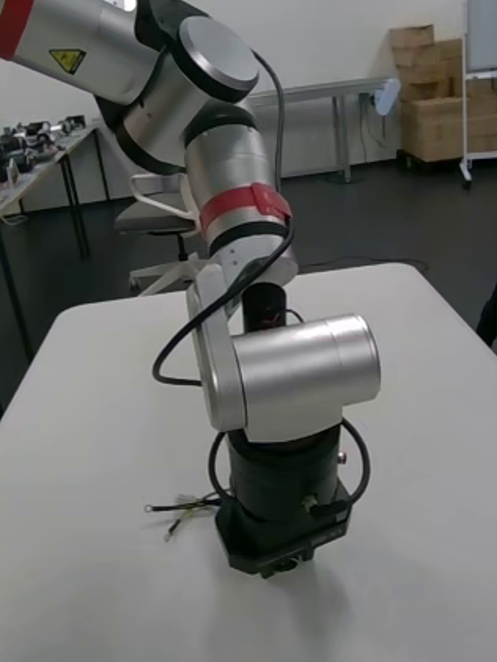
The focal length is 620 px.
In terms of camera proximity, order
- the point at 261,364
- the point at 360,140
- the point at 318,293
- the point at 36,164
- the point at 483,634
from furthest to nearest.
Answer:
the point at 360,140 > the point at 36,164 > the point at 318,293 > the point at 483,634 > the point at 261,364

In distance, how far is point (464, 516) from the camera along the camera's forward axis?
64.8 centimetres

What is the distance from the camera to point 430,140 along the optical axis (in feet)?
14.722

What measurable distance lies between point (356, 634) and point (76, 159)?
4552 mm

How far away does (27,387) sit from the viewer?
1.020 m

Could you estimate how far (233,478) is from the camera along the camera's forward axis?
511 mm

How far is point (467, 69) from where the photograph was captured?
4085mm

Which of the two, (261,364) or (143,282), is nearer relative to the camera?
(261,364)

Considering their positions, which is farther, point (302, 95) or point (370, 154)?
point (370, 154)

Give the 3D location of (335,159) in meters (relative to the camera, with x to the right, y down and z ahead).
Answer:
(0.709, -1.396, 4.910)

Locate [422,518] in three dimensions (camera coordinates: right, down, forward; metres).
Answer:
(0.179, 0.191, 0.654)

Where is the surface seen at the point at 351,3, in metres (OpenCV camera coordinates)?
(0.772, -2.450, 4.385)

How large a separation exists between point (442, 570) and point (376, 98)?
4577 millimetres

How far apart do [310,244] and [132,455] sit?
3048 mm

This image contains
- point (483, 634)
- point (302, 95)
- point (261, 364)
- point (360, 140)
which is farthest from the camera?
point (360, 140)

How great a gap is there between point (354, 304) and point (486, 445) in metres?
0.453

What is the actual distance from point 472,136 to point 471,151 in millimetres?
117

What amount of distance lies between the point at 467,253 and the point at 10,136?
2.634 m

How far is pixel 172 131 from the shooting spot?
0.549m

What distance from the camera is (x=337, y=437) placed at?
0.484 meters

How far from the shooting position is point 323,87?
449.5 centimetres

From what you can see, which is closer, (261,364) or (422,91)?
(261,364)

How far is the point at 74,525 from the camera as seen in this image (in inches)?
28.03
